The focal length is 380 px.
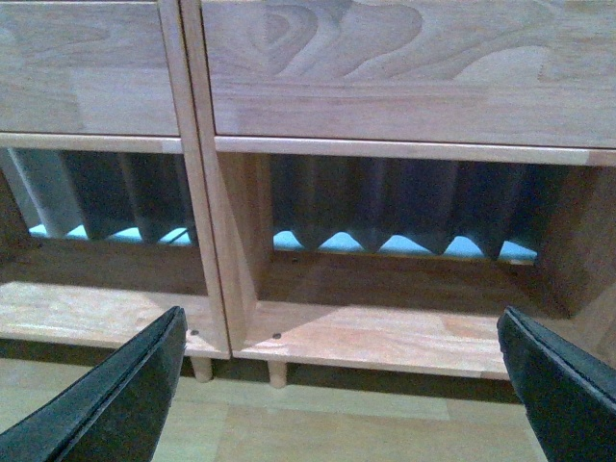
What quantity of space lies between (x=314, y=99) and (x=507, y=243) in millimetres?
657

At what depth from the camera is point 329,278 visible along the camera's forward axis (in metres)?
0.799

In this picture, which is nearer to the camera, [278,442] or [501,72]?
[501,72]

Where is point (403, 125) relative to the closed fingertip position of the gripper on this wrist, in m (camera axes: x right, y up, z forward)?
(0.091, 0.137, 0.296)

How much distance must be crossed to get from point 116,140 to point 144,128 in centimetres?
3.8

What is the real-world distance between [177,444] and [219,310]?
0.788 ft

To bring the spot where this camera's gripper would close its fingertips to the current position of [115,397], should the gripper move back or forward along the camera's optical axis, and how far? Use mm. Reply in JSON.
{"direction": "back", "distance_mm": 31}

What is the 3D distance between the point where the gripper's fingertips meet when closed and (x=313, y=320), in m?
0.602

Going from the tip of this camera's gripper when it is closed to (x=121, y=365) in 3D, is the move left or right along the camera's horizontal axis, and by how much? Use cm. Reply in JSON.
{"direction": "left", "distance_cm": 4.5}

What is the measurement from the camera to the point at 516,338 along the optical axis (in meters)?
0.093

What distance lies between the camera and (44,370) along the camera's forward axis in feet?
2.342

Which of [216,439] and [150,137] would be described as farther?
[216,439]

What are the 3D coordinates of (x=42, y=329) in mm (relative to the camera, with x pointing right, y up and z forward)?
(-468, -166, 668)

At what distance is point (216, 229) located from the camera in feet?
1.644

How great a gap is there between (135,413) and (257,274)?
0.624 metres

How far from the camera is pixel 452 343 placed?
647 millimetres

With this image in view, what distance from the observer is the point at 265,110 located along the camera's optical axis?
1.321 feet

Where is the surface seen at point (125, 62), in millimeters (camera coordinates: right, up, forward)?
(-190, 180, 394)

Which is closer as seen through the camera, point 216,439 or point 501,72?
point 501,72

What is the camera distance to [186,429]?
63.8cm

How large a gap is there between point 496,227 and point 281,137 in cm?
57.7

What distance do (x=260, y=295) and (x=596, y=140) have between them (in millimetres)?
567

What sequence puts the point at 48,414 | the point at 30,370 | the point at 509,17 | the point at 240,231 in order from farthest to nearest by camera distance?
1. the point at 30,370
2. the point at 240,231
3. the point at 509,17
4. the point at 48,414

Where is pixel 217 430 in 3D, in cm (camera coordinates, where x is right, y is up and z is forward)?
(-15.3, -32.8, 63.9)

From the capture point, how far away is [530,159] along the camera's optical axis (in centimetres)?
40.5

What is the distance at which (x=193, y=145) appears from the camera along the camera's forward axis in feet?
1.409

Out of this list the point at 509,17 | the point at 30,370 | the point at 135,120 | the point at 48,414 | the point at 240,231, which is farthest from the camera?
the point at 30,370
